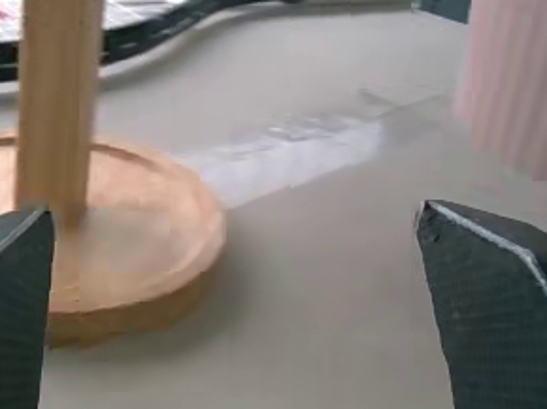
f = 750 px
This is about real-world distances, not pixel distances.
Measured point to point, the spot at pixel (x=114, y=166) and the spot at pixel (x=315, y=149) are 11.2cm apart.
The spot at pixel (x=255, y=347) and the spot at pixel (x=442, y=306) differ in depth, and the closer of them is the spot at pixel (x=442, y=306).
The spot at pixel (x=31, y=183) lies at roughly 23.5cm from the camera.
The distance between the lens and the spot at pixel (x=166, y=149) is 33.0cm.
How much farther the spot at pixel (x=315, y=149) is than the spot at pixel (x=114, y=166) from the camera: 7.6cm.
From the spot at pixel (x=442, y=306) to the spot at pixel (x=148, y=187) it is 18.5cm.
